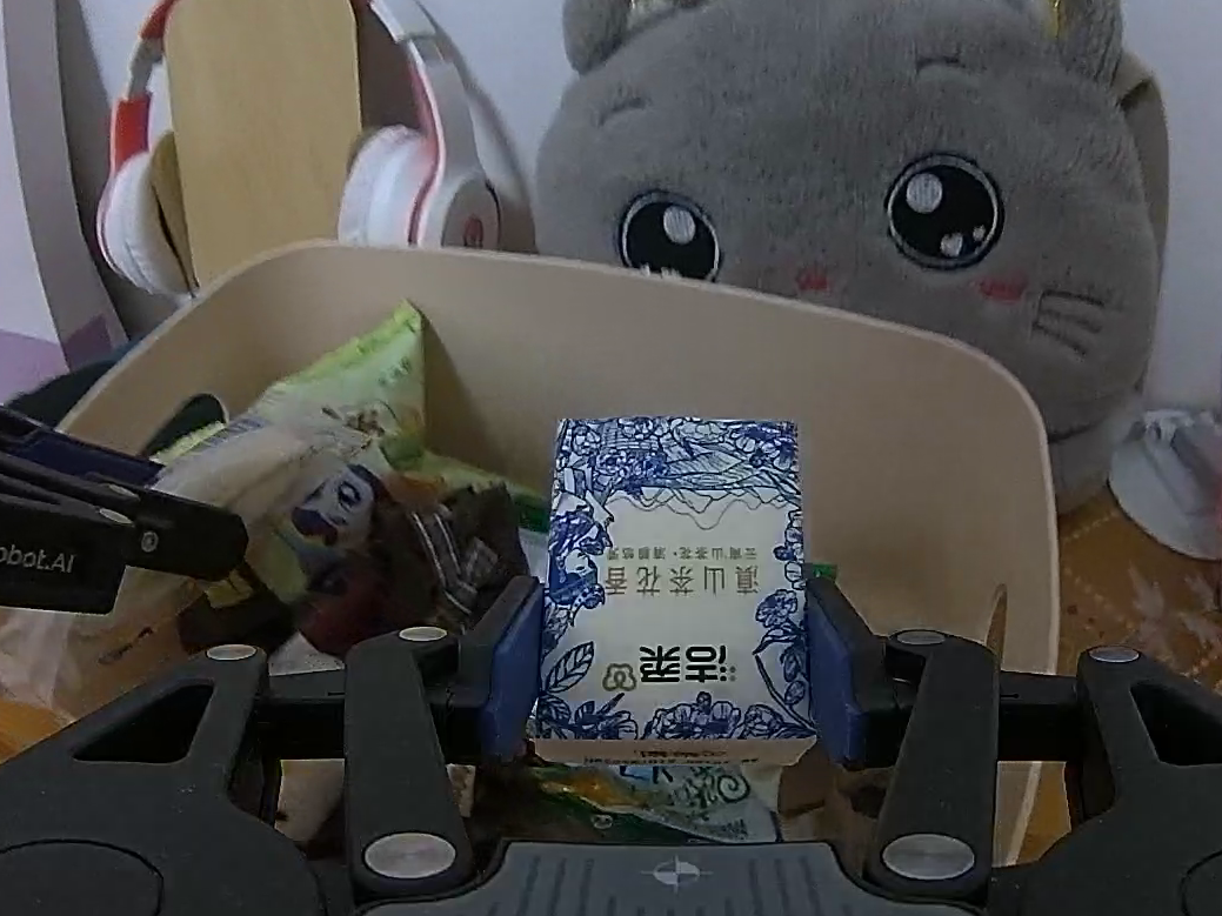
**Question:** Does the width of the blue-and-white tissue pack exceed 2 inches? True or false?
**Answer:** false

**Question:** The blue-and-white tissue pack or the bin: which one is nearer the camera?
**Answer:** the blue-and-white tissue pack

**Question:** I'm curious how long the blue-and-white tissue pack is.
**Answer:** 2.2 inches

